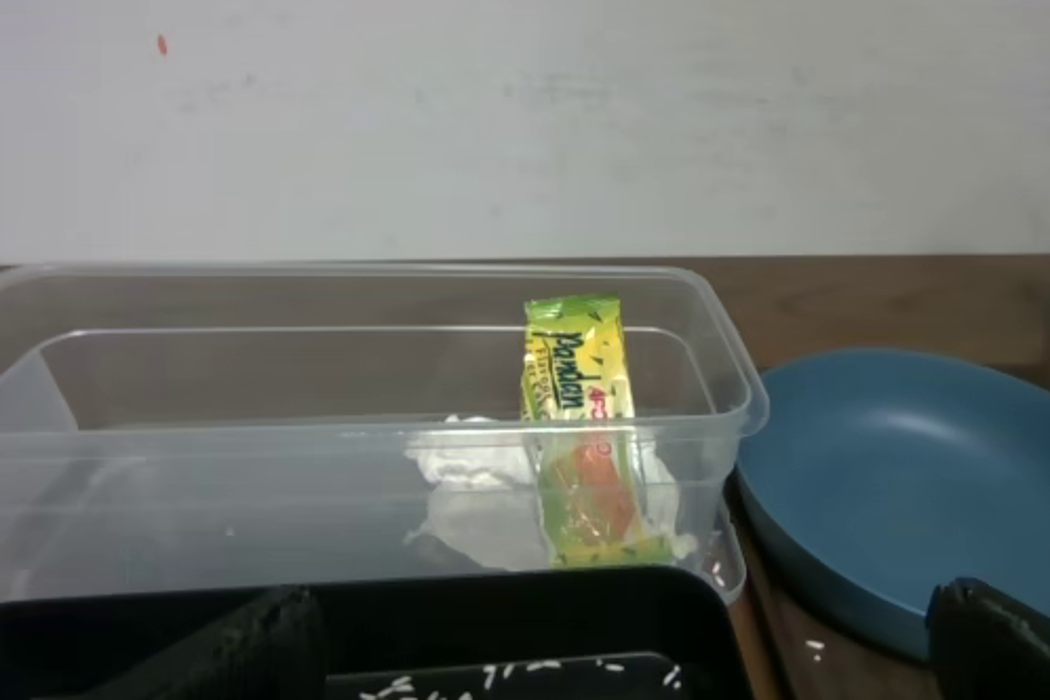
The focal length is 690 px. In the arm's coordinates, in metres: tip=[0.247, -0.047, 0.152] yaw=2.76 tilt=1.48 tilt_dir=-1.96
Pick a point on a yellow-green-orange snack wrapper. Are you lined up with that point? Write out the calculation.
Yellow-green-orange snack wrapper: at (578, 384)
Spot straight below the gripper: below the image
Gap right in the image ~ -0.012 m
Gap up in the image ~ 0.202 m
Image right, in the arm's axes = (cos(yaw), sin(yaw)) = (cos(2.76), sin(2.76)) = (-0.928, 0.372)
Image up, in the arm's axes = (-sin(yaw), cos(yaw)) = (-0.372, -0.928)
Move = gap right * image right + gap up * image up = -0.012 * (-0.928, 0.372) + 0.202 * (-0.372, -0.928) = (-0.064, -0.192) m
Target = tip + move = (0.247, -0.047) + (-0.064, -0.192) = (0.183, -0.239) m
Length of the move = sqrt((-0.064)**2 + (-0.192)**2) = 0.202 m
Lined up (within 0.02 m)? 0.202 >= 0.02, so no
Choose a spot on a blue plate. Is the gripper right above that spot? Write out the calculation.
Blue plate: at (928, 473)
Spot straight below the gripper: below the image
Gap right in the image ~ 0.182 m
Gap up in the image ~ 0.227 m
Image right, in the arm's axes = (cos(yaw), sin(yaw)) = (cos(2.76), sin(2.76)) = (-0.928, 0.372)
Image up, in the arm's axes = (-sin(yaw), cos(yaw)) = (-0.372, -0.928)
Move = gap right * image right + gap up * image up = 0.182 * (-0.928, 0.372) + 0.227 * (-0.372, -0.928) = (-0.253, -0.143) m
Target = tip + move = (0.247, -0.047) + (-0.253, -0.143) = (-0.006, -0.190) m
Length of the move = sqrt((-0.253)**2 + (-0.143)**2) = 0.291 m
Lined up (within 0.02 m)? 0.291 >= 0.02, so no
